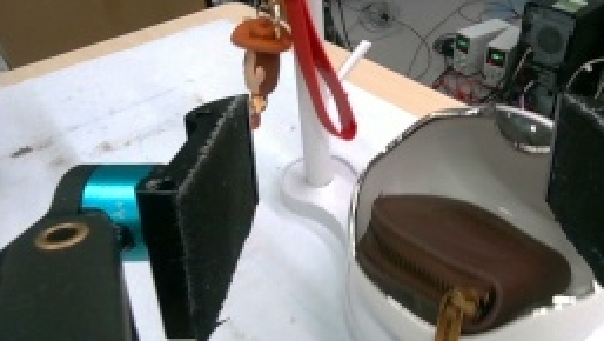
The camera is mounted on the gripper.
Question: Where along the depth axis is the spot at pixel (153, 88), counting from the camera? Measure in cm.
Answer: 53.9 centimeters

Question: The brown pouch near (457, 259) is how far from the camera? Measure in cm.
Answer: 20.4 centimeters

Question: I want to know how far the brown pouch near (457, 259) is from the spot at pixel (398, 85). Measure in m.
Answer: 0.352 meters

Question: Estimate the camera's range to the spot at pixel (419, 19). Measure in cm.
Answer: 225.6 centimeters

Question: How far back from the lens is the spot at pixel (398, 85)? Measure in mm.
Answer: 530 millimeters

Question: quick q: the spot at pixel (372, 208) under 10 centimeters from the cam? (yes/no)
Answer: No

